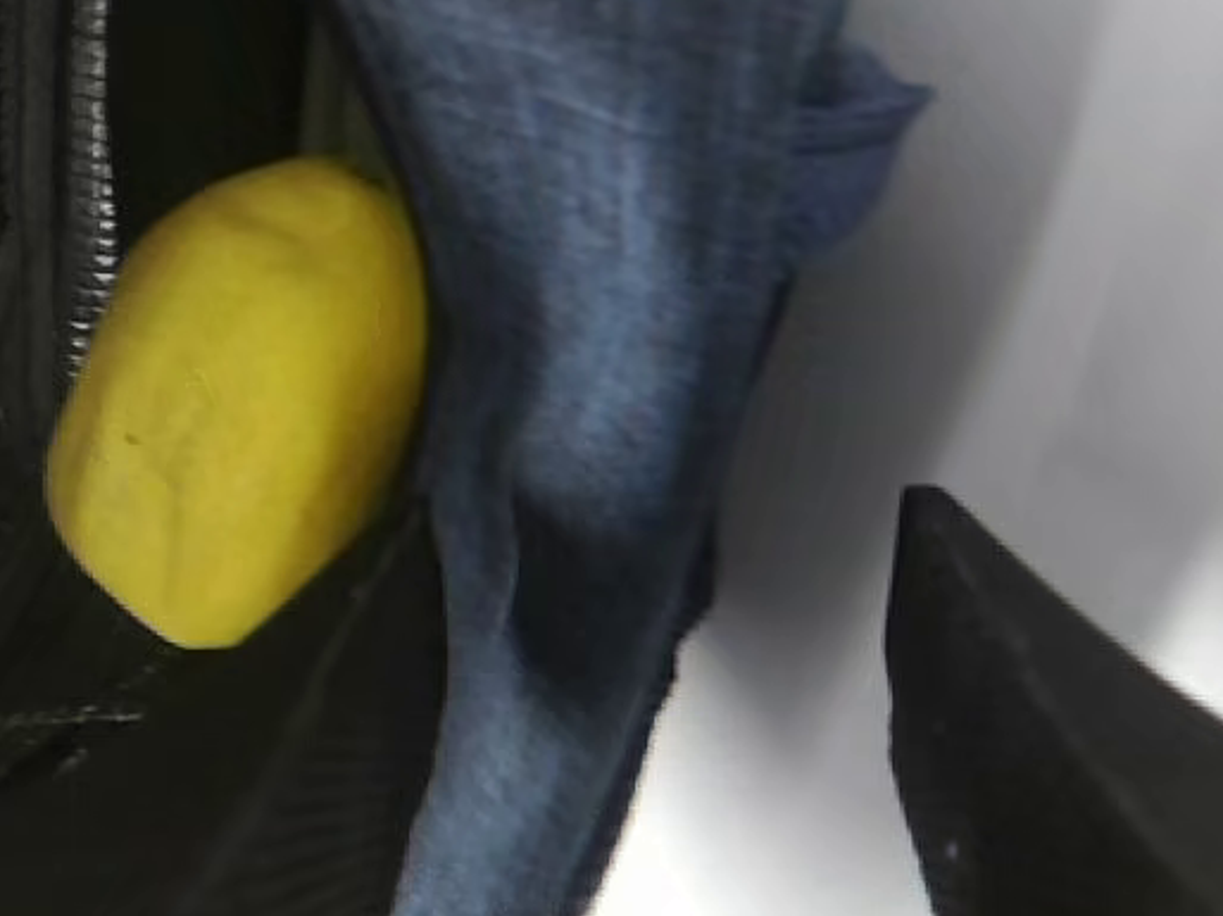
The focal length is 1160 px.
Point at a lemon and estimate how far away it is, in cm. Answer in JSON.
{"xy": [234, 393], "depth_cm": 16.7}
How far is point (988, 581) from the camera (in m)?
0.096
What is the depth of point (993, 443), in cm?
17.0
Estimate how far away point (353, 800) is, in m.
0.090
